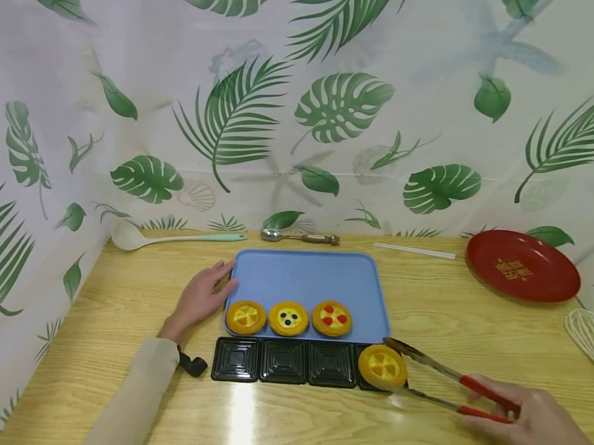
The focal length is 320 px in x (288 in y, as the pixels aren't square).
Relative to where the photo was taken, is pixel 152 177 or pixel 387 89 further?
pixel 152 177

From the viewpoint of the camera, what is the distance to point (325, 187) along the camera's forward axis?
66.3 centimetres

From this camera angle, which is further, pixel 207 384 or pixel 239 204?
pixel 239 204

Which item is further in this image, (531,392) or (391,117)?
(391,117)

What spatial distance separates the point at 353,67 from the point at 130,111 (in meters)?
0.349

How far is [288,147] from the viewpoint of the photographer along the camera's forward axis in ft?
1.901

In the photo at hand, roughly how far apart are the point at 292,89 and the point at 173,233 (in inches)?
19.03

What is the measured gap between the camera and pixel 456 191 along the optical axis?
68.1 centimetres

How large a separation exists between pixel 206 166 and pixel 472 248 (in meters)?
0.594

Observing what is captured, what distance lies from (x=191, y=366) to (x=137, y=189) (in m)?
0.412

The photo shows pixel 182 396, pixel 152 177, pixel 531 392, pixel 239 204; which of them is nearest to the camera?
pixel 531 392

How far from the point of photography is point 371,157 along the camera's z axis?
0.605 m

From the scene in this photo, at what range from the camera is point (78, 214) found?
1.802 ft

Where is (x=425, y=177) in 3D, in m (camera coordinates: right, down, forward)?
(0.245, -0.096, 0.650)

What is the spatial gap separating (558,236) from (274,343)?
0.643m

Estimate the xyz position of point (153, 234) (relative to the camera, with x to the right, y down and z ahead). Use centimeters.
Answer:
(-35.9, 3.3, 76.3)

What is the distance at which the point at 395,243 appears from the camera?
2.529 ft

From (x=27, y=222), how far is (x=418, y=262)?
0.721 metres

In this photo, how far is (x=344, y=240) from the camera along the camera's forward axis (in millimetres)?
763

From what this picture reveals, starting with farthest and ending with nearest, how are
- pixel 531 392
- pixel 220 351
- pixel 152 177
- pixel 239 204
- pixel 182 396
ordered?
pixel 239 204 > pixel 152 177 > pixel 220 351 > pixel 182 396 > pixel 531 392

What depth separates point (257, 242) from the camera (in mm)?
766

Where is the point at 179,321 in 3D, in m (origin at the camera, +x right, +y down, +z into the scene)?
(-0.212, 0.198, 0.557)

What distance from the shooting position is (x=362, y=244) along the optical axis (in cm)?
76.8
